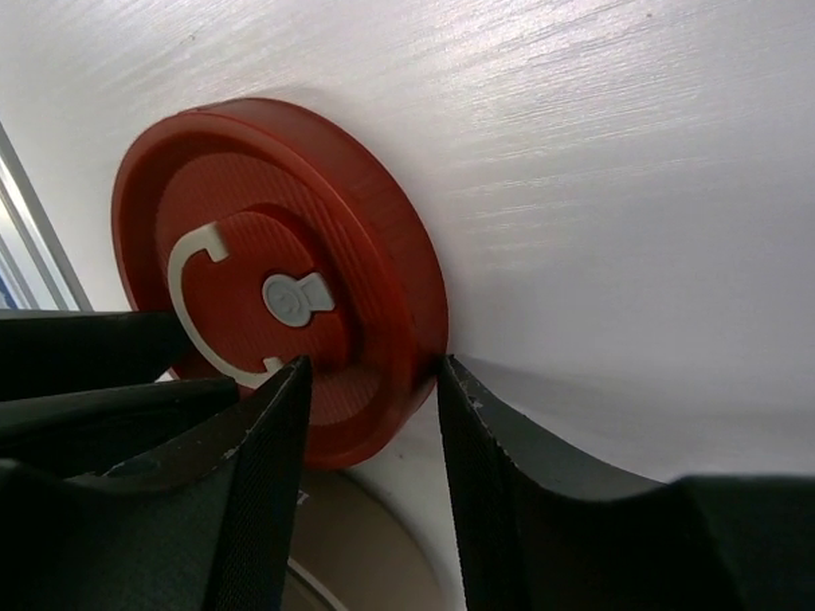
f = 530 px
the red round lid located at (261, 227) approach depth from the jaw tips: 2.2 cm
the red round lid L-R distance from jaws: 2.9 cm to the left
